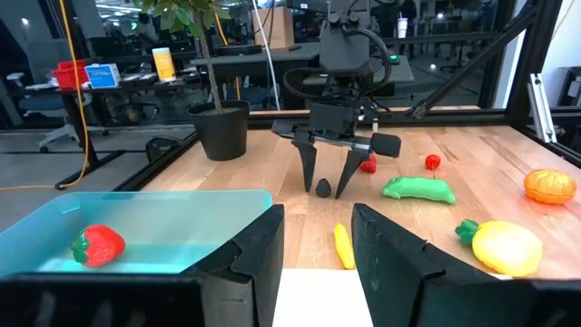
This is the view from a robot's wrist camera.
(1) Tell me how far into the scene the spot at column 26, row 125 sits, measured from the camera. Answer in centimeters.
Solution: Approximately 392.3 centimeters
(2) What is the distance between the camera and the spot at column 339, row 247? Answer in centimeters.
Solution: Approximately 32.9 centimeters
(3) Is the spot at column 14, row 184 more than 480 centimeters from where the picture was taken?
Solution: No
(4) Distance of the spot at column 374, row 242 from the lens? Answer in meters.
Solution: Approximately 0.080 meters
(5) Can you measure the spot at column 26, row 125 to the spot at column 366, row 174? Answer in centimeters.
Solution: Approximately 508.6 centimeters
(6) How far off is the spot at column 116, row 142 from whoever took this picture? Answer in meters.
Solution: Approximately 3.447 meters
